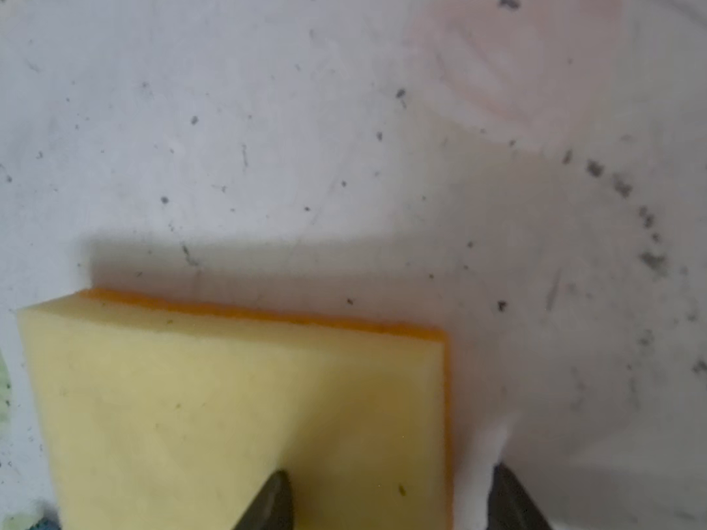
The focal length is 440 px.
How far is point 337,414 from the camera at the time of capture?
3.44 inches

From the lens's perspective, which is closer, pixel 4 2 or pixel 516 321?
pixel 516 321

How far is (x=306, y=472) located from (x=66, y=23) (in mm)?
123

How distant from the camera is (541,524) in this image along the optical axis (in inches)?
2.89

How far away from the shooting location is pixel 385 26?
0.274ft

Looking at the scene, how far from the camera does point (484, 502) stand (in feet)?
0.326

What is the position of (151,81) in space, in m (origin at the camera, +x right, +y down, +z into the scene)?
(-0.050, -0.043, 0.113)

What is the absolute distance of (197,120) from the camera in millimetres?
109

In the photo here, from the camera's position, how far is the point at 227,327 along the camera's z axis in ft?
0.334

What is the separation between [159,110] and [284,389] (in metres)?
0.073

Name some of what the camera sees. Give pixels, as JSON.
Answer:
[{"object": "orange underside", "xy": [299, 320]}]

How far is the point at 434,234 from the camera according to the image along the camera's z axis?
89 millimetres

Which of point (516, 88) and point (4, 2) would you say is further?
point (4, 2)

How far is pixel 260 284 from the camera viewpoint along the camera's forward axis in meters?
0.113

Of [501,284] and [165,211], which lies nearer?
[501,284]

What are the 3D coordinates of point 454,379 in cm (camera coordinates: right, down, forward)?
(2.2, 2.3, 9.5)

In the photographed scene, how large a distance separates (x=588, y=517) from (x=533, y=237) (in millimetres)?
57

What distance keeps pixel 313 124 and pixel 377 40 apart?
2.2 centimetres
